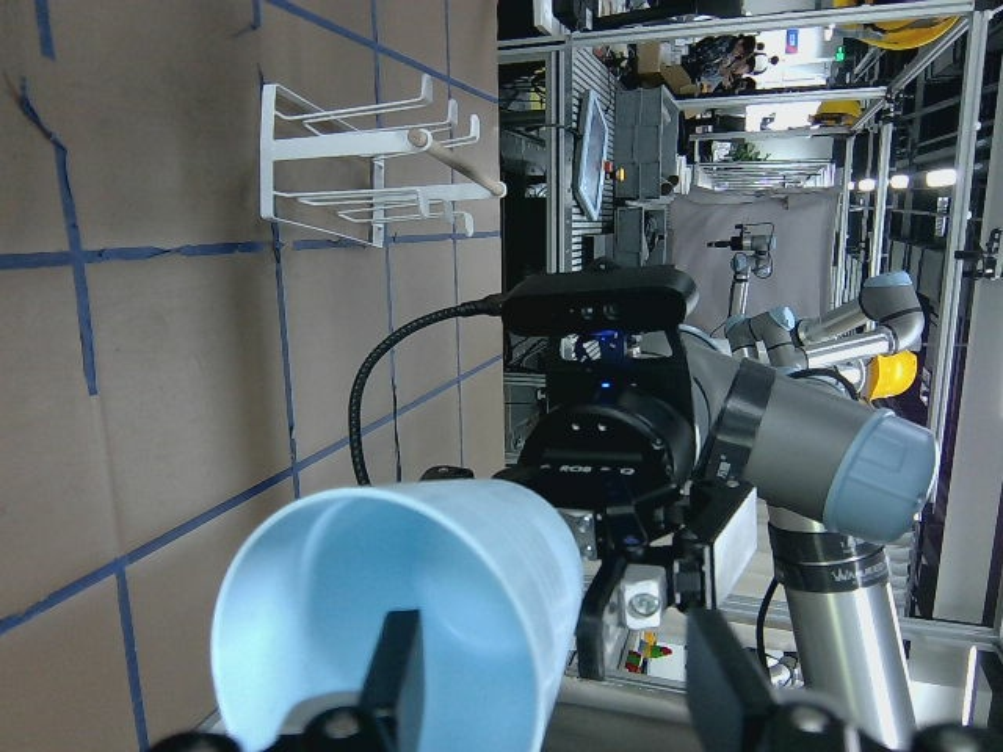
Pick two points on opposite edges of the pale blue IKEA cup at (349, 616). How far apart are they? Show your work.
Actual span: about 8.1 cm
Edges: (215, 616), (575, 616)
Apparent span = 575 - 215 = 360 px
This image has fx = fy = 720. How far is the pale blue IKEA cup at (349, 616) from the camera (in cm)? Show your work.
Depth = focal length * actual span / apparent span = 720 * 8.1 / 360 = 16.2 cm
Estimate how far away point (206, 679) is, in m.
0.672
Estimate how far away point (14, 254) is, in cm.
47.7
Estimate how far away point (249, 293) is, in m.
0.708
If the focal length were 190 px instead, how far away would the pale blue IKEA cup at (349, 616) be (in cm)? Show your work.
Depth = focal length * actual span / apparent span = 190 * 8.1 / 360 = 4.3 cm
